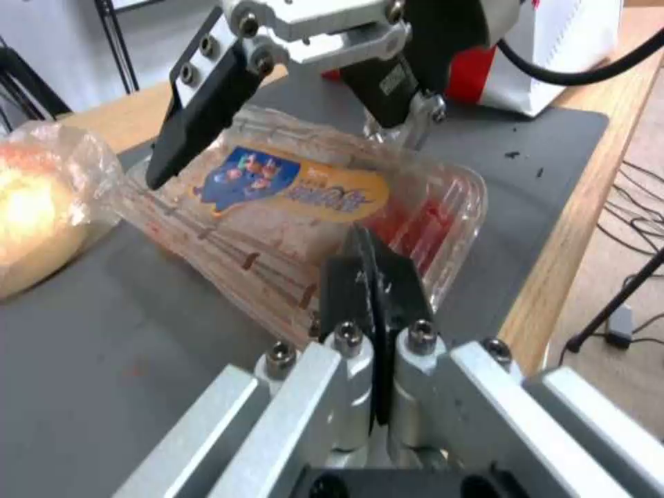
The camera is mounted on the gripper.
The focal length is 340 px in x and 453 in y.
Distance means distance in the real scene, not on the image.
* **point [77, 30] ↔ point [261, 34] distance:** 2.909 meters.
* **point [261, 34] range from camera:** 0.103 meters.
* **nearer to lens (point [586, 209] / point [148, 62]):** Point [586, 209].
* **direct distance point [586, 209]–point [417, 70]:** 0.127 meters.
